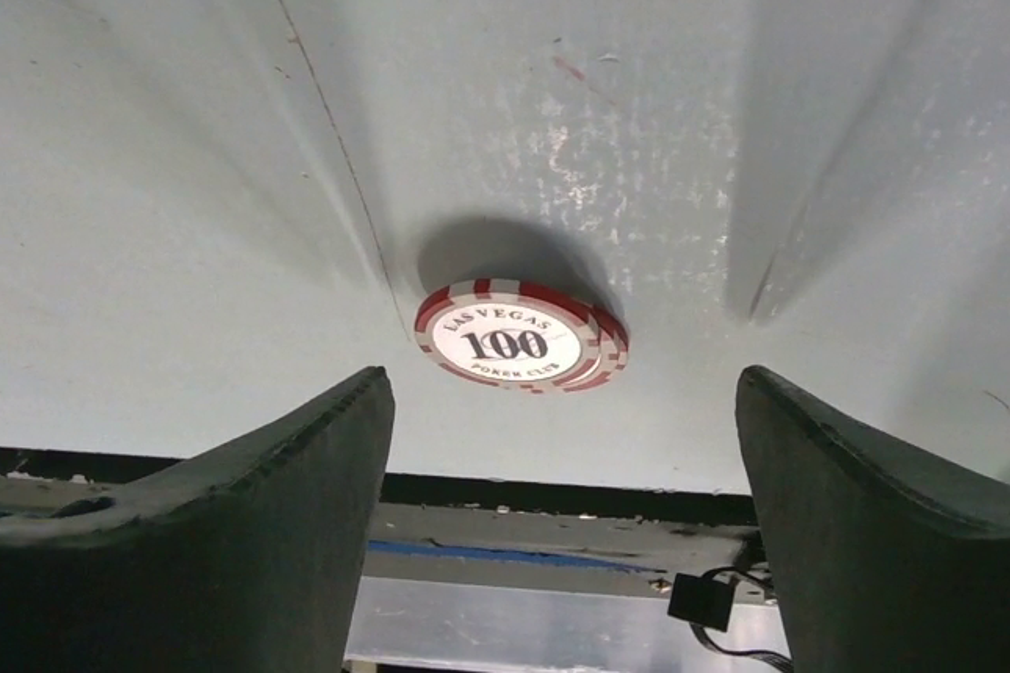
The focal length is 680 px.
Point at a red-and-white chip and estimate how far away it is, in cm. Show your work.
Location: (506, 332)
Edge pixels: (417, 320), (600, 347)
Apparent size = sqrt((600 - 417)**2 + (347 - 320)**2) = 185 px
Real size ~ 3.9 cm
Depth = focal length * real size / apparent size = 680 * 3.9 / 185 = 14.3 cm
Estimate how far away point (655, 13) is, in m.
0.090
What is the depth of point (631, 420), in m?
0.194
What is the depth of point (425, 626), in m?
0.486
